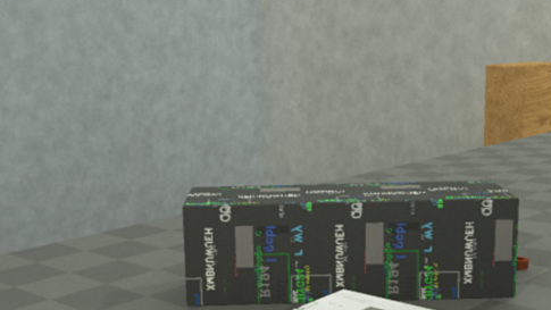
point (320, 295) depth from viewpoint: 536 millimeters
point (416, 203) camera range: 528 millimeters
point (500, 295) depth from viewpoint: 537 millimeters
